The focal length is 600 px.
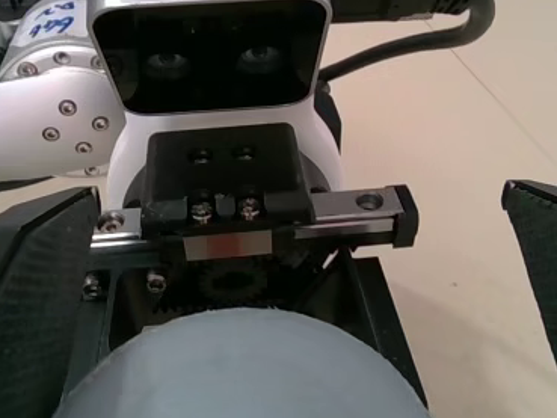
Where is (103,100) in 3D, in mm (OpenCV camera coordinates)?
(-58, -36, 195)

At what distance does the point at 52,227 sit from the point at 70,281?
0.034 feet

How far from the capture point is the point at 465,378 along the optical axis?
1.011 ft

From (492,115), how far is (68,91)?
385mm

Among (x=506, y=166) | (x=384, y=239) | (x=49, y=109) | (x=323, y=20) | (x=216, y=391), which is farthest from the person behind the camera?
(x=506, y=166)

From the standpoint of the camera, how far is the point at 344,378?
0.250 ft

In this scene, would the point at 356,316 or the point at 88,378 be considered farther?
the point at 356,316

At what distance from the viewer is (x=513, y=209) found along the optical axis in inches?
3.94

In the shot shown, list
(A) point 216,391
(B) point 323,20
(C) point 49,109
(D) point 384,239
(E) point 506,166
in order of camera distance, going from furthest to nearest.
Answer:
(E) point 506,166
(C) point 49,109
(D) point 384,239
(B) point 323,20
(A) point 216,391

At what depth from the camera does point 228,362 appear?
76 millimetres

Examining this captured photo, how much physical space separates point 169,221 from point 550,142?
0.42m

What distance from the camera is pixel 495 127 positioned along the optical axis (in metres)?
0.47

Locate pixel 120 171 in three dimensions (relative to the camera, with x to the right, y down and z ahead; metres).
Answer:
(-0.042, -0.010, 0.157)

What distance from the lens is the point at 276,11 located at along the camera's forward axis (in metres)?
0.10

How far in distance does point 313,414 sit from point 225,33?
65 mm

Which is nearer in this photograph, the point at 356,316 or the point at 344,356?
the point at 344,356

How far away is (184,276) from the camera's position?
13.7 centimetres

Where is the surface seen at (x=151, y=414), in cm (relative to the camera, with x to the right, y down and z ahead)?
(-1.5, 2.3, 7.1)

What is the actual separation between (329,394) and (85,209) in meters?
0.05

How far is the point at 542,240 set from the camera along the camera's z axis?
3.62 inches

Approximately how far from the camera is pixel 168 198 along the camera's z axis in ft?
0.41

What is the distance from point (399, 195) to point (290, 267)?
0.03m
